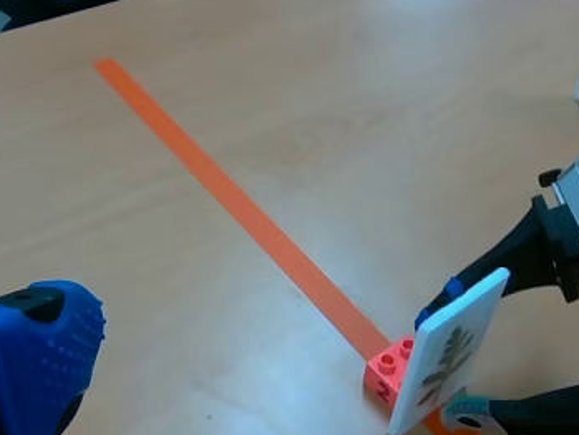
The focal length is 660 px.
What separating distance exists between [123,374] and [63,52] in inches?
12.92

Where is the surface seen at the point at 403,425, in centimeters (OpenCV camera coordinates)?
(5.6, 10.2, 31.1)

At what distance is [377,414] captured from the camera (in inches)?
13.00

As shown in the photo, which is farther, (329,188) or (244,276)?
(329,188)

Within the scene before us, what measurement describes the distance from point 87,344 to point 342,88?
1.491ft

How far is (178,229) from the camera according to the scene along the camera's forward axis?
1.381ft

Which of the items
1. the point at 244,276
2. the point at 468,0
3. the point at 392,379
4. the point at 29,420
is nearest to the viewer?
the point at 29,420

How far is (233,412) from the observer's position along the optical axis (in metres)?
0.329

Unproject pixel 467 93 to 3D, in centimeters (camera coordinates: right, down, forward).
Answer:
(14.5, -10.0, 53.9)

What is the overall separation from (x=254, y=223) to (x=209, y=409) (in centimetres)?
13.6

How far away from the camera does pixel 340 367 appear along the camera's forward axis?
1.148 ft

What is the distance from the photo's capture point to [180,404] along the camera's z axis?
33.2 cm

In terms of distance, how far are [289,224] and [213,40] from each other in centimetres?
23.2

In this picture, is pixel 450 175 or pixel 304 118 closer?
pixel 450 175

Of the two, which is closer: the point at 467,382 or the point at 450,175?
the point at 467,382

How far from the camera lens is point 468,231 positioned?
1.398 feet

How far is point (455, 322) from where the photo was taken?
268 mm

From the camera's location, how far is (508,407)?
0.271 metres

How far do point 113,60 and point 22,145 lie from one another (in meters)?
0.121

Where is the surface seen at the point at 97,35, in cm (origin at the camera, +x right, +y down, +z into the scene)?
(-16.7, -15.7, 58.5)

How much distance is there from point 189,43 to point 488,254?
37.0 centimetres

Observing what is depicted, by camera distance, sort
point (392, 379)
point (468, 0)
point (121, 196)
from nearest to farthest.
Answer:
point (392, 379) < point (121, 196) < point (468, 0)

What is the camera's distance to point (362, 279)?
15.53 inches
